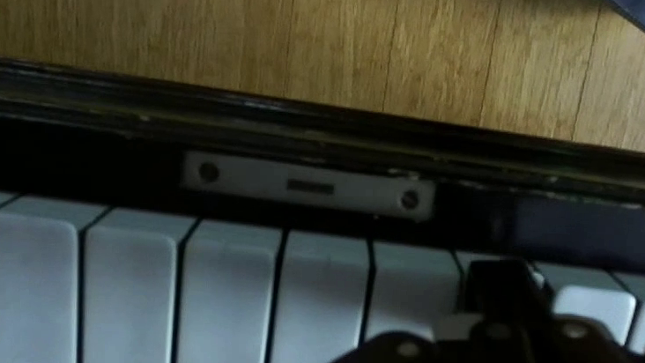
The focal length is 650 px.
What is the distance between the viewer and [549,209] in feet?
0.58

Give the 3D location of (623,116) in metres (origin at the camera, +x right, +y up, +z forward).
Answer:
(0.416, 0.090, 0.873)

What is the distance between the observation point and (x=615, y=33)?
85.0 centimetres

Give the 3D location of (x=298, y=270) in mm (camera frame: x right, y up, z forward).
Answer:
(-6, -23, 163)

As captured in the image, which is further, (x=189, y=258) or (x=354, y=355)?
(x=189, y=258)

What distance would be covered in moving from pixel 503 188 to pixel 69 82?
135 mm

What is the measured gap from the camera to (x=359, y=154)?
0.18m

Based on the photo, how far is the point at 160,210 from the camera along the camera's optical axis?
0.18 meters

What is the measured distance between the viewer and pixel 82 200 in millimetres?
181

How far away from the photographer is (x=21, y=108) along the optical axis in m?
0.18

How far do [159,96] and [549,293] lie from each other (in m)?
0.13

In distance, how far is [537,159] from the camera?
0.21m

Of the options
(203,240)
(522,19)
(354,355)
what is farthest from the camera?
(522,19)

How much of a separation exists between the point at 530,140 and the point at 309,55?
0.68 metres

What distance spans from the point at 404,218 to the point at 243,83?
74.6cm

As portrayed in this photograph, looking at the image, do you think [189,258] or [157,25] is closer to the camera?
[189,258]

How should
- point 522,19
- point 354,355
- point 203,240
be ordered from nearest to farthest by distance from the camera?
1. point 354,355
2. point 203,240
3. point 522,19

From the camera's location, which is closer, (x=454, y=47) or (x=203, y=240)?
(x=203, y=240)

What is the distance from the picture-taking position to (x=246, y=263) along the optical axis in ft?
0.53

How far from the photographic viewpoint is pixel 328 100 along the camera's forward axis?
896mm

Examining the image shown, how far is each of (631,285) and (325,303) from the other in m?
0.08

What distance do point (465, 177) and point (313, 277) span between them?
0.171 feet

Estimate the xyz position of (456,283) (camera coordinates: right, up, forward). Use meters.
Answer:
(0.035, -0.027, 0.165)
